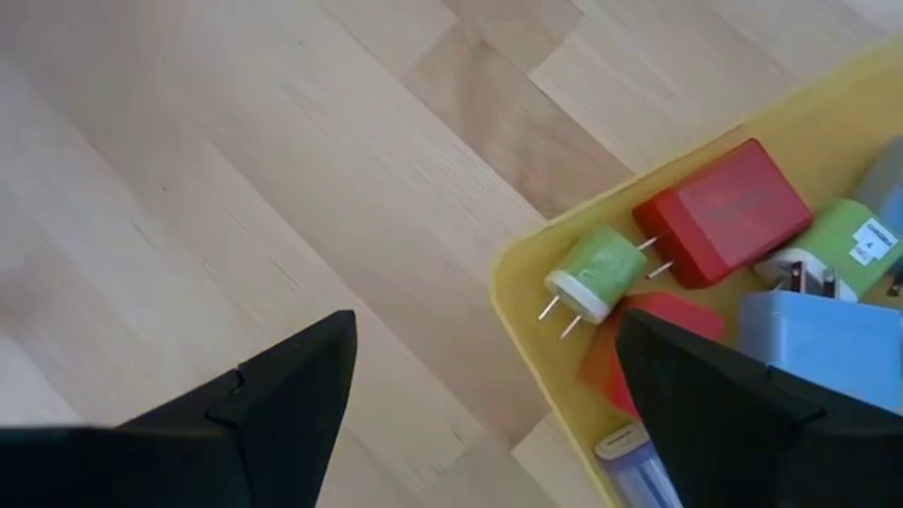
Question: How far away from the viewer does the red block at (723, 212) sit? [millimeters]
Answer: 194

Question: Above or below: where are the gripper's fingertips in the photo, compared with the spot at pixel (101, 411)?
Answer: Above

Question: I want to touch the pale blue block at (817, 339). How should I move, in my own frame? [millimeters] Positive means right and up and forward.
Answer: (120, -29, 46)

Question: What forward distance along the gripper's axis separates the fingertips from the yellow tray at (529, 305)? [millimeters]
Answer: 104

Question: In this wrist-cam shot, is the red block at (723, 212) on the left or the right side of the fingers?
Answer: right

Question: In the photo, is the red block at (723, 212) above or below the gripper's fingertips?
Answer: Above

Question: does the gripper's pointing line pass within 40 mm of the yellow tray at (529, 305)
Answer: No

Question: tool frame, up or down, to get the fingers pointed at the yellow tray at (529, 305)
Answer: down

